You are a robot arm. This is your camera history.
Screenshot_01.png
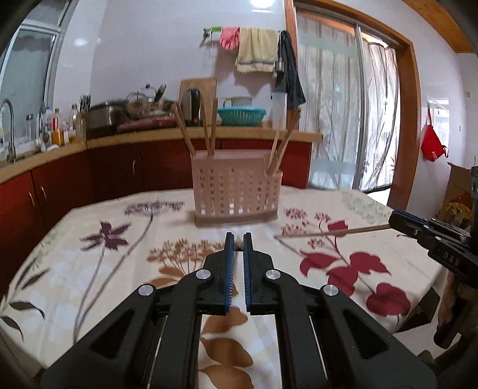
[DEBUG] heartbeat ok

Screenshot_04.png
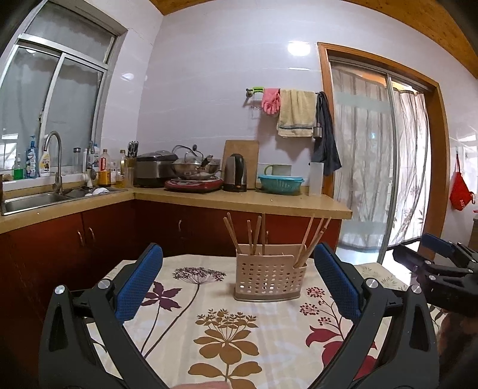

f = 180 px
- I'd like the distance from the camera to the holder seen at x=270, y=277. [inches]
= 16.2
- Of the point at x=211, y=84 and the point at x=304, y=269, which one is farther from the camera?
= point at x=211, y=84
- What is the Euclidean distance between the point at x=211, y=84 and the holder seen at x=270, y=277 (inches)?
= 57.3
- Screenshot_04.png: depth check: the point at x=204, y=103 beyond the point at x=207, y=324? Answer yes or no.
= yes
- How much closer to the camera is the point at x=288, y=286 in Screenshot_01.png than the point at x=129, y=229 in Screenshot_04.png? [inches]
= 32.6
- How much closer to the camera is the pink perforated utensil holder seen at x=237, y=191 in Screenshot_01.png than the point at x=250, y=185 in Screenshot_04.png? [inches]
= 36.1
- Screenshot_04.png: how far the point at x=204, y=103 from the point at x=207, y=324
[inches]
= 57.6
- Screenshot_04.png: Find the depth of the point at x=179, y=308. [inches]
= 14.6
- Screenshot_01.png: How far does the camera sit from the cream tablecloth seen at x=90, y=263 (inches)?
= 8.8
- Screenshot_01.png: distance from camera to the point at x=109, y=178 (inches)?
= 29.2
